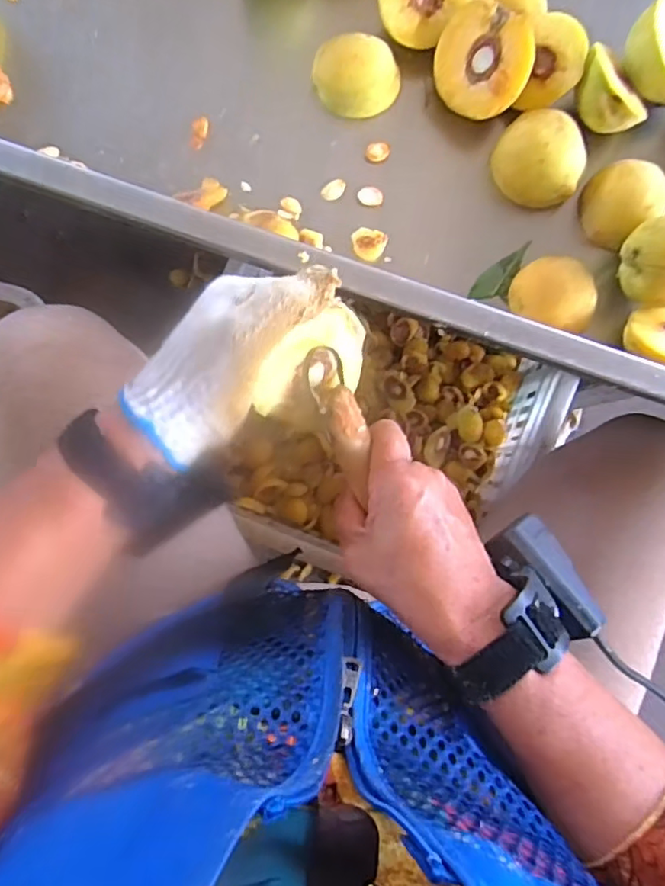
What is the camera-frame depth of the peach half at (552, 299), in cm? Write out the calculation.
Edges: (507, 296), (597, 296)
Actual size across the view ≈ 6.6 cm
Size in the image = 597 - 507 = 90 px
Focal length ≈ 590 px
Distance from the camera = focal length · actual size / size in the image = 590 · 6.6 / 90 = 43.3 cm
